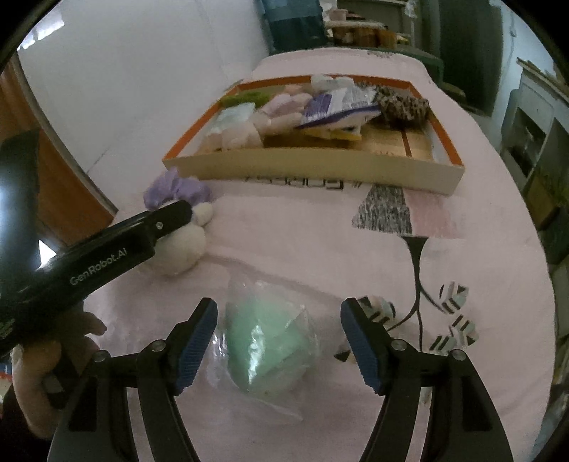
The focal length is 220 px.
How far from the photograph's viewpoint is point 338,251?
0.14m

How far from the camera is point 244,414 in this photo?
0.318 feet

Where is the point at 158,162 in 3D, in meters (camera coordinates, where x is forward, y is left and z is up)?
(0.281, 0.187, 0.124)

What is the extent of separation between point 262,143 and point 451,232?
183 millimetres

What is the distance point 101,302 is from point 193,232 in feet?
0.43

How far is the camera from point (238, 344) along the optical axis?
0.316ft

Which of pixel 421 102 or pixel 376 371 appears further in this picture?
pixel 421 102

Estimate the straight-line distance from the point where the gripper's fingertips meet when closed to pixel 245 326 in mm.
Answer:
34

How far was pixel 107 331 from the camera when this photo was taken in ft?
0.46

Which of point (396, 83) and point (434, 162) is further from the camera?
point (396, 83)

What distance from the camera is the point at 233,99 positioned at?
26.2cm

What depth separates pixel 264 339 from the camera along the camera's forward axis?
9.5cm

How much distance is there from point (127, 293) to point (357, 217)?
0.670 ft

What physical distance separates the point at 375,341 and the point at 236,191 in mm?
168

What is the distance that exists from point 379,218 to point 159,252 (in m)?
0.16

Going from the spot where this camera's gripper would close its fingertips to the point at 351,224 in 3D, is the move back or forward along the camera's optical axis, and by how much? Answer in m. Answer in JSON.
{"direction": "forward", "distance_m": 0.024}

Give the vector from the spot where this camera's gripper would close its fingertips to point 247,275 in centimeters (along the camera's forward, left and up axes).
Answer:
(1.8, 2.4, 1.4)

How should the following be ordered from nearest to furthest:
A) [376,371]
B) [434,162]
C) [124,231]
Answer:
1. [376,371]
2. [124,231]
3. [434,162]

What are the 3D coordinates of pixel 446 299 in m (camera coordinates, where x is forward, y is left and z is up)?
(0.109, -0.107, -0.036)

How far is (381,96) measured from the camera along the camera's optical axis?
0.18m

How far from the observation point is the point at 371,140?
0.20m

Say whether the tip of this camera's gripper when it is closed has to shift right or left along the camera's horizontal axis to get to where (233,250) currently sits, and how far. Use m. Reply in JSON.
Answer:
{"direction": "left", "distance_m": 0.036}

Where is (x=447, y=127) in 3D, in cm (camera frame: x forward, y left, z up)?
(20.4, -22.8, 15.9)

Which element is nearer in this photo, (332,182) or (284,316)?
(284,316)

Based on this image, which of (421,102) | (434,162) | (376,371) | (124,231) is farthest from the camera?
(421,102)

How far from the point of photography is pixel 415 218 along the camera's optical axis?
145mm

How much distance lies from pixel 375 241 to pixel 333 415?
11.5 centimetres
